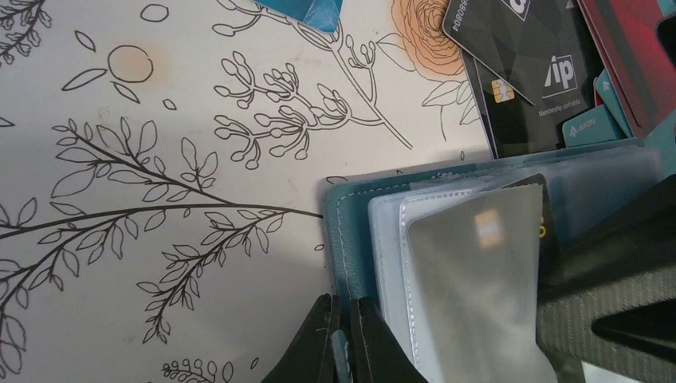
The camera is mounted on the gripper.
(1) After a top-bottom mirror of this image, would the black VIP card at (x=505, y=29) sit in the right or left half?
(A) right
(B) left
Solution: A
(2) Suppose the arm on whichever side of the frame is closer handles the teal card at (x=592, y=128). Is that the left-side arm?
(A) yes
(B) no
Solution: B
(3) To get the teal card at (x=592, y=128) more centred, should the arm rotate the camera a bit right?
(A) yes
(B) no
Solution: A
